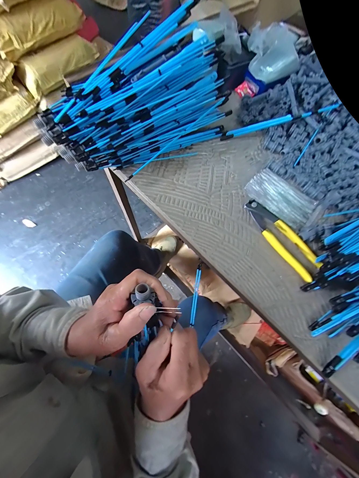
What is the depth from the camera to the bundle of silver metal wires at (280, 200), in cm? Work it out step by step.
Opposite edges: (252, 177), (309, 219)
Real span across the view ≈ 13.6 cm
Span in the image = √((309 − 252)² + (219 − 177)²) = 71 px
Focal length ≈ 200 px
Distance = focal length × real span ÷ span in the image = 200 × 13.6 ÷ 71 = 38.3 cm
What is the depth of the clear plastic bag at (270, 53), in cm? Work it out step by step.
Opposite edges: (273, 23), (273, 81)
Real span across the view ≈ 13.5 cm
Span in the image = 81 − 23 = 58 px
Distance = focal length × real span ÷ span in the image = 200 × 13.5 ÷ 58 = 46.6 cm
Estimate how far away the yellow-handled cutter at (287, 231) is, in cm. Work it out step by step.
Opposite edges: (244, 206), (313, 279)
Real span across the view ≈ 17.5 cm
Span in the image = √((313 − 244)² + (279 − 206)²) = 100 px
Distance = focal length × real span ÷ span in the image = 200 × 17.5 ÷ 100 = 35.0 cm
